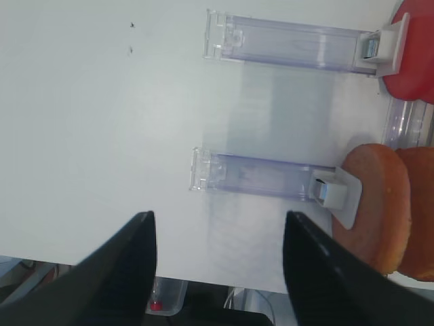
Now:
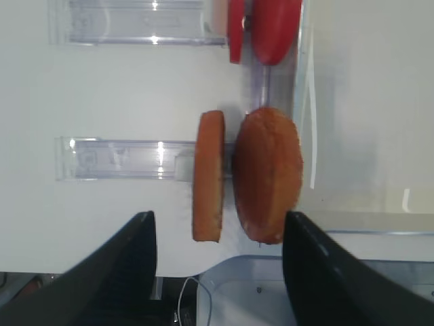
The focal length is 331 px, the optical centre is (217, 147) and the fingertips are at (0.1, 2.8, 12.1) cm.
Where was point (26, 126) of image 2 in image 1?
[164, 134]
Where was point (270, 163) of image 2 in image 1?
out of view
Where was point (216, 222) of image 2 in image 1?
[398, 260]
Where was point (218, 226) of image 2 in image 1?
[397, 264]
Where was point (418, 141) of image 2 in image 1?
out of view
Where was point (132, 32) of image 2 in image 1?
[282, 54]
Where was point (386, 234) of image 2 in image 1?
out of view
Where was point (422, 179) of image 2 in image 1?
out of view
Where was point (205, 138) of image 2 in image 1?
[393, 177]
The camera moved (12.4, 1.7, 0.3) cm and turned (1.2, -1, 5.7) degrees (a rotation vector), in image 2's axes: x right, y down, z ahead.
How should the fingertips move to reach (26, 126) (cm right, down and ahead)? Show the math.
Match in image 1: (164, 134)
Lens distortion: small
Corrected for the turn = (164, 134) rotated by (-1.2, 1, -5.7) degrees = (169, 146)
Disparity in x = 169 − 26 = 143 px
Pixels from centre = 169 − 217 = -48 px
Depth = (focal length × move right − pixels from centre × move ahead) ÷ disparity = (331 × 12.4 − (-48) × 0.3) ÷ 143 = (4104.4 − (-14.4)) ÷ 143 = 4118.8 ÷ 143 = 28.8 cm
Right of the camera ≈ -16.5 cm
Down from the camera ≈ -1.8 cm
Offset = (right, down, depth) − fingertips = (-16.5, -1.8, 28.8) − (0.1, 2.8, 12.1) = (-16.6, -4.6, 16.7) cm
Would the fingertips close on that exact spot? no
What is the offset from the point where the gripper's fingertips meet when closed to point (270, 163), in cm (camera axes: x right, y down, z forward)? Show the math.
Match in image 1: out of view, so can't triangulate
Depth ≈ 19.9 cm
Right of the camera = (x − centre x) × depth ÷ focal length = (270 − 217) × 19.9 ÷ 331 = 3.2 cm
Down from the camera = (y − centre y) × depth ÷ focal length = (163 − 147) × 19.9 ÷ 331 = 1.0 cm
Offset = (right, down, depth) − fingertips = (3.2, 1.0, 19.9) − (0.1, 2.8, 12.1) = (3.1, -1.8, 7.8) cm
Would the fingertips close on that exact spot? no
